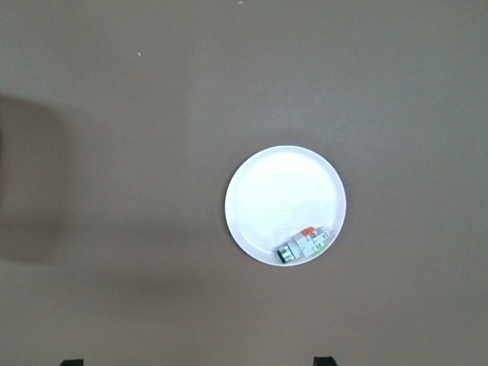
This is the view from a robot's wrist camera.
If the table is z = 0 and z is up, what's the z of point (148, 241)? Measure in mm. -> 0
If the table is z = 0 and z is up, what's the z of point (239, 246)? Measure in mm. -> 16
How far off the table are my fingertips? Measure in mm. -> 453
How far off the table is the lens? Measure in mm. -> 607
